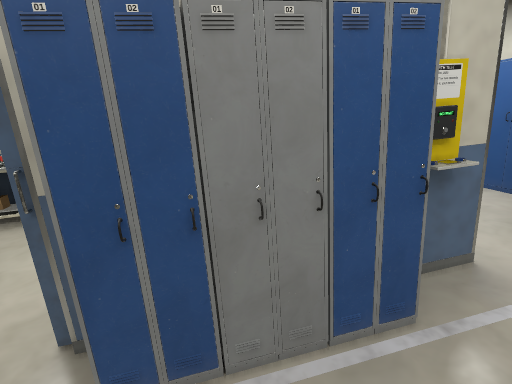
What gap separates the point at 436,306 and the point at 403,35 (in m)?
1.710

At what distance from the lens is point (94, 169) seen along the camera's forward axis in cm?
117.5

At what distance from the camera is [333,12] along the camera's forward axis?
126.9cm

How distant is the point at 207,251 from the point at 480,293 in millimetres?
2003

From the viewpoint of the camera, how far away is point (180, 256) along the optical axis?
1.351 meters

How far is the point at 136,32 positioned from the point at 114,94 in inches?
9.56

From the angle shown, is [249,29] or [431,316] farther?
[431,316]

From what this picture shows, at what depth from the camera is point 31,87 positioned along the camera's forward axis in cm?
105.9

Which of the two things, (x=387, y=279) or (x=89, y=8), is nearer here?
(x=89, y=8)

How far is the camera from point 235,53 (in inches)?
47.50

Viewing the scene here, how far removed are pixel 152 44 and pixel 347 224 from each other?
1211 millimetres

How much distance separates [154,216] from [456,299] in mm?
2087

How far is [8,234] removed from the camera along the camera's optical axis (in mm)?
3952

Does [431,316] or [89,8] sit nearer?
[89,8]

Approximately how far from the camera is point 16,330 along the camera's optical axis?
2.057 m

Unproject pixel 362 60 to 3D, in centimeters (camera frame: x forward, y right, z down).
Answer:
(135.2, 48.7, -60.1)

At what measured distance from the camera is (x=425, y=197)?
163.3cm

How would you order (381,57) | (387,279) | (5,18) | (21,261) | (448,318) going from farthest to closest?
(21,261) → (448,318) → (387,279) → (381,57) → (5,18)

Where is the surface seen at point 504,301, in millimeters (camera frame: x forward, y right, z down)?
(1998, 1679, 740)

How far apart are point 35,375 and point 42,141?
1.422m

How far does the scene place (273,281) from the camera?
59.45 inches

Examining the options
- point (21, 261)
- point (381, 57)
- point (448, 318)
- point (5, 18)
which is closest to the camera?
point (5, 18)

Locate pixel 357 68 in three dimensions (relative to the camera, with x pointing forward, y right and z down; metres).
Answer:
(1.355, 0.465, -0.566)
